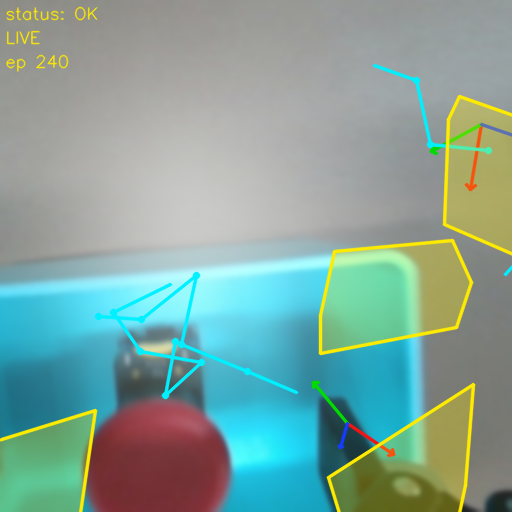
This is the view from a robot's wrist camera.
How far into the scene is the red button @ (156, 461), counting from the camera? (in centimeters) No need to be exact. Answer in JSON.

{"estimate_cm": 13}

